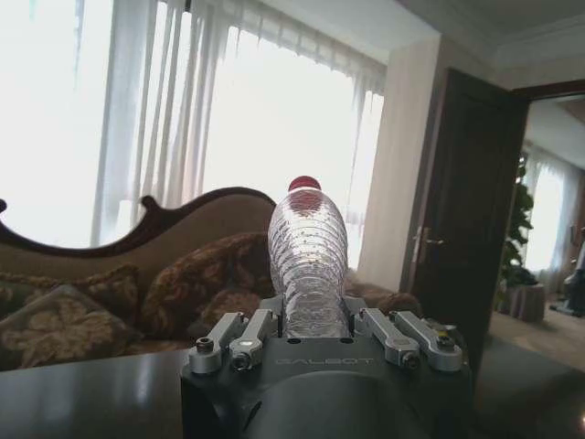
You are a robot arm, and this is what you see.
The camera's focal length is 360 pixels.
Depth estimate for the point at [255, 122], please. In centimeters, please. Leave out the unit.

262.7

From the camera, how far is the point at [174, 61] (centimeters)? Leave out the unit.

222.8

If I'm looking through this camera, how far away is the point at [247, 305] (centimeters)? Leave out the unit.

153.4

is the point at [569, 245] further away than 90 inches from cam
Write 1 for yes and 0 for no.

1

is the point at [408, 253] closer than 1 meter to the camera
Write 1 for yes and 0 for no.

0

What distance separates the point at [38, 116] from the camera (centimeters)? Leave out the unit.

185.8

